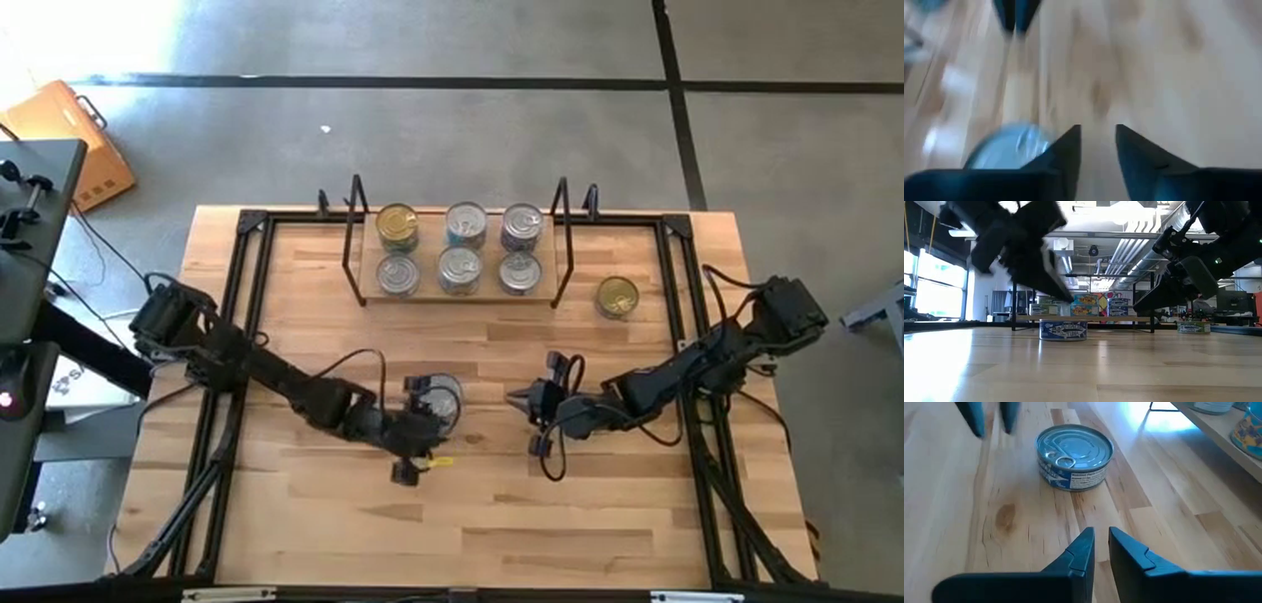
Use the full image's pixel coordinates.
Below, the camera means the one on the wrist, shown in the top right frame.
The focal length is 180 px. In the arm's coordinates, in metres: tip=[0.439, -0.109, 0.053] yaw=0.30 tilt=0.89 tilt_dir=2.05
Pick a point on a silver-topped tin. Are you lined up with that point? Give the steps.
Silver-topped tin: at (1010, 148)
Spot straight below the gripper: (1110, 155)
Gap right in the picture: about -0.076 m
Gap up in the picture: about 0.002 m
Picture right, in the arm's axes = (cos(yaw), sin(yaw)) = (cos(0.30), sin(0.30)) = (0.955, 0.296)
Picture up, in the arm's axes = (-sin(yaw), cos(yaw)) = (-0.296, 0.955)
Move = gap right * picture right + gap up * picture up = -0.076 * (0.955, 0.296) + 0.002 * (-0.296, 0.955) = (-0.073, -0.021) m
Goal = tip + move = (0.439, -0.109) + (-0.073, -0.021) = (0.366, -0.130) m
Distance to move = sqrt((-0.073)^2 + (-0.021)^2) = 0.076 m
Lined up (within 0.02 m)? 0.076 >= 0.02, so no
